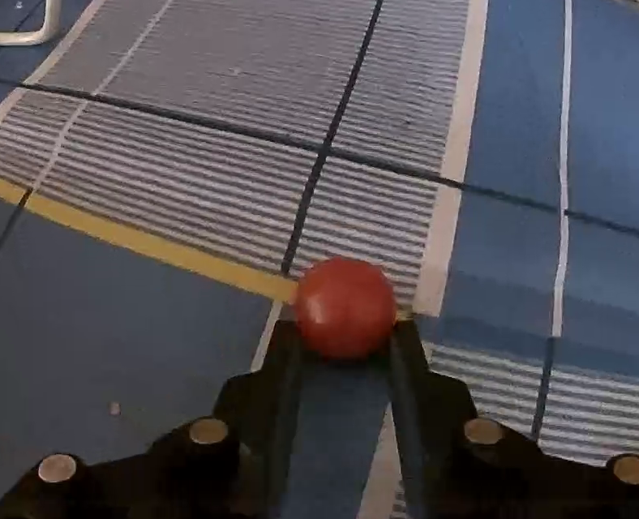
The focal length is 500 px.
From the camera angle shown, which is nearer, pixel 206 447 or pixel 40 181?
pixel 206 447

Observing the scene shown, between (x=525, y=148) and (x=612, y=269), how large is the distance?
50mm

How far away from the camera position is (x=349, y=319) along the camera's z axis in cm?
11.5

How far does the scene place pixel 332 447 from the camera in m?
0.12

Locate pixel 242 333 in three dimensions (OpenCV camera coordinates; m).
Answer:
(-0.020, 0.020, 0.132)

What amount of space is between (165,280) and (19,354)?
5.2cm

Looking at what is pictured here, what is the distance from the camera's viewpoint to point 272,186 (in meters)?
0.15

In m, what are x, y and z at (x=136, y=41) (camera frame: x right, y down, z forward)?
(-0.077, -0.088, 0.182)

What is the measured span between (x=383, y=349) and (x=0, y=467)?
0.11 m

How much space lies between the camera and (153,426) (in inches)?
4.74

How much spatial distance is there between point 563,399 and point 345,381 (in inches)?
2.32

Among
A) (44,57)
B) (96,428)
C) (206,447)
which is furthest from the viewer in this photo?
(44,57)

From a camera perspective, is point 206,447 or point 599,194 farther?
point 599,194

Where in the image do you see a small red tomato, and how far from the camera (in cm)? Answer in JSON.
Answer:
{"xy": [344, 306], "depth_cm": 11.5}

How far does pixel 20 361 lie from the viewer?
4.98 inches

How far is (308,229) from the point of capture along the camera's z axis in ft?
0.47

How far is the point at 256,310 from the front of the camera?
5.28 inches

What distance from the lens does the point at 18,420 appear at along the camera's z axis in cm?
11.9
